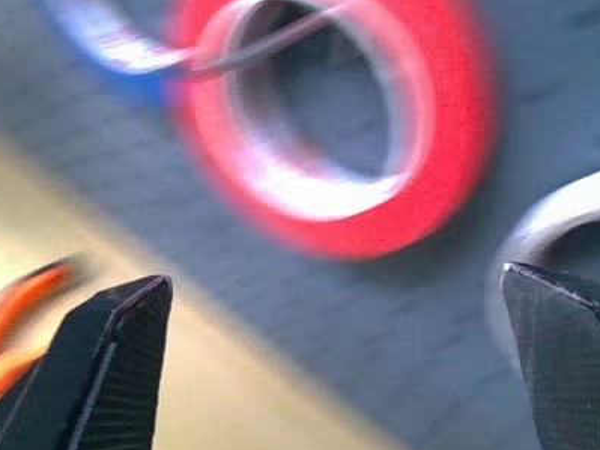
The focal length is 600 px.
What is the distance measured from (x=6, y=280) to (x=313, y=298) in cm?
18.4

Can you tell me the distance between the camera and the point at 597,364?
75 mm

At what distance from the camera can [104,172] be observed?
346mm

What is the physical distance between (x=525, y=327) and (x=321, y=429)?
0.229 m

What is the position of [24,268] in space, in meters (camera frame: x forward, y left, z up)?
(0.345, 0.163, -0.026)

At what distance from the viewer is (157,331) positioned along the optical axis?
90 mm

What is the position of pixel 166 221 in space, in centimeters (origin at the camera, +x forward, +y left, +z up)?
(33.4, 7.6, 0.2)

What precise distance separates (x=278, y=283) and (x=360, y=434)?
0.312 feet

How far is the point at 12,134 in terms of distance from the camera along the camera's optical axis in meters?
0.394

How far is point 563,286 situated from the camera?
86 millimetres

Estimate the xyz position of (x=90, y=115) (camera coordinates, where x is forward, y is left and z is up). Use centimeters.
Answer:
(32.1, 11.4, 6.0)

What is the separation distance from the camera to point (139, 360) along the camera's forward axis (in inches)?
3.14

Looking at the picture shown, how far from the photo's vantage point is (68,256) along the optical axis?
13.74 inches

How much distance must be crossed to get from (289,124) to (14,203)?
0.229 metres

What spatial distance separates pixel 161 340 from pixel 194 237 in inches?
9.26

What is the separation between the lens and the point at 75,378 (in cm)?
6.6

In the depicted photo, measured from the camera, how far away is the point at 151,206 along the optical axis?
1.105ft
